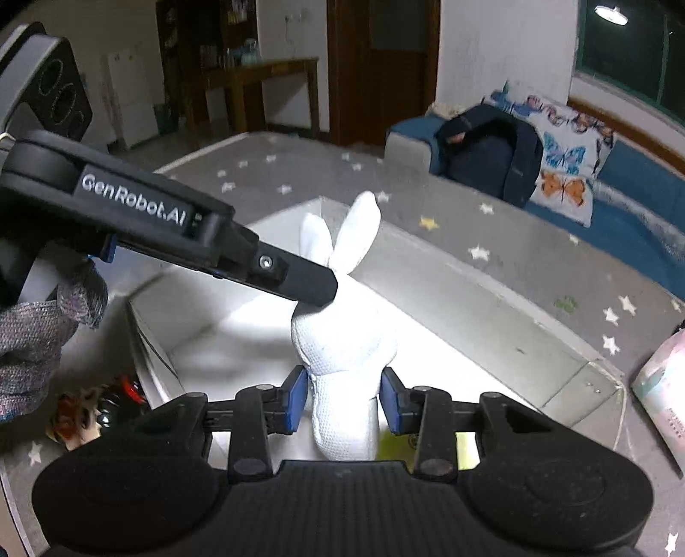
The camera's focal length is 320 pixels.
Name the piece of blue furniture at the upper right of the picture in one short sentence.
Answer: It is a sofa.
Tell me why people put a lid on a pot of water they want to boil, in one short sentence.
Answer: A lid traps heat so the water boils faster.
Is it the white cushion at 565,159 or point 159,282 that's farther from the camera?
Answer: The white cushion at 565,159.
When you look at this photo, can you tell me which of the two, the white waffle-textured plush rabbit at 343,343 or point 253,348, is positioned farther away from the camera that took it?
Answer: Point 253,348.
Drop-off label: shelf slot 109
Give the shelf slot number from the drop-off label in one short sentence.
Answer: The shelf slot number is 109.
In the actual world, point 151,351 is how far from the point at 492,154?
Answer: 120.5 centimetres.
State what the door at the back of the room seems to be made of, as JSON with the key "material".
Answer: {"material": "wood"}
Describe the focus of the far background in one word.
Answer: Blurry
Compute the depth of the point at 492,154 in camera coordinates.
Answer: 99.5 centimetres.
